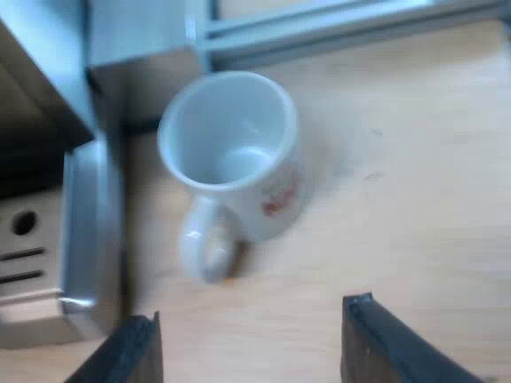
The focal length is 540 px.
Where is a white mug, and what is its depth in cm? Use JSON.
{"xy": [229, 142], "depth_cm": 38.5}
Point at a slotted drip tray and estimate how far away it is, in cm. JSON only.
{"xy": [0, 200], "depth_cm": 38.1}
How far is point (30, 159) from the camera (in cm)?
38.9
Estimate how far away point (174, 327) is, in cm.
37.9
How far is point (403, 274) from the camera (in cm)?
36.0
